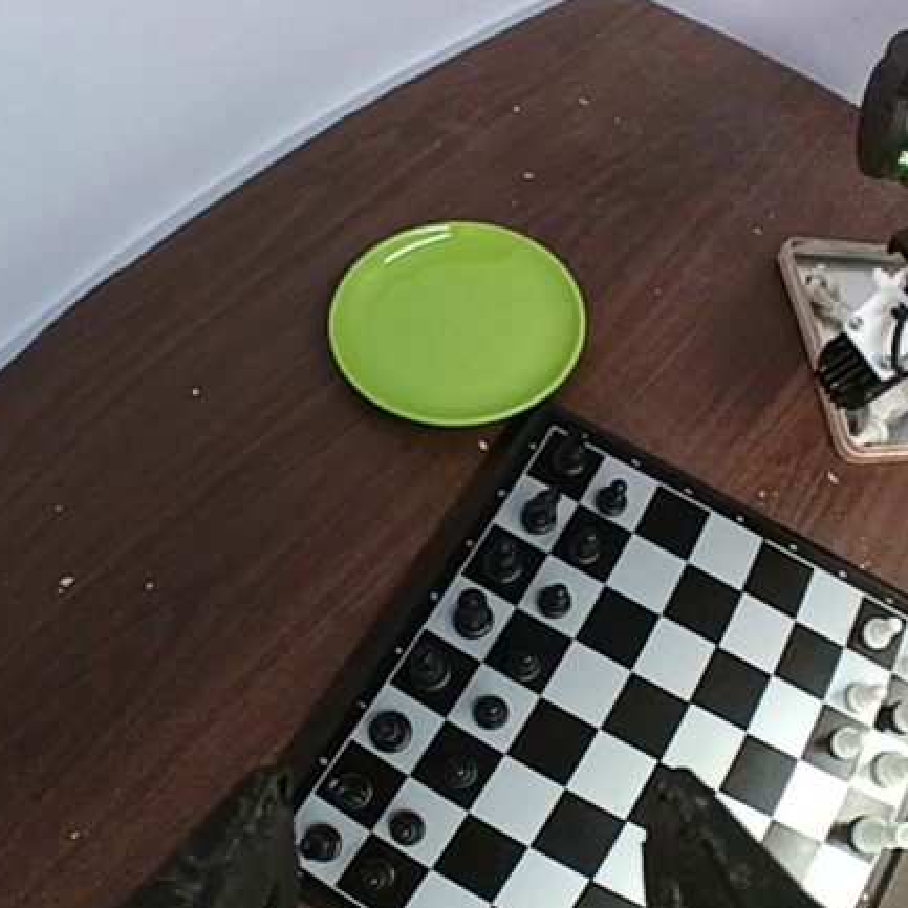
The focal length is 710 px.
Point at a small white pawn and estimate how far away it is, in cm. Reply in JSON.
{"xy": [871, 833], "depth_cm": 26.0}
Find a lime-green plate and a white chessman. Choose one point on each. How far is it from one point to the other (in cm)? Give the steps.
Lime-green plate: pixel (456, 319), depth ≈ 42.2 cm
White chessman: pixel (890, 770), depth ≈ 27.8 cm
Difference across the image ≈ 31.8 cm
Depth difference = 42.2 - 27.8 = 14.4 cm
Straight-line distance = √(difference across the image² + depth difference²) = √(31.8² + 14.4²) = 34.9 cm
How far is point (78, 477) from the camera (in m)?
0.385
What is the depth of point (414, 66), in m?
0.575
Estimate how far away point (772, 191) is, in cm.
48.8
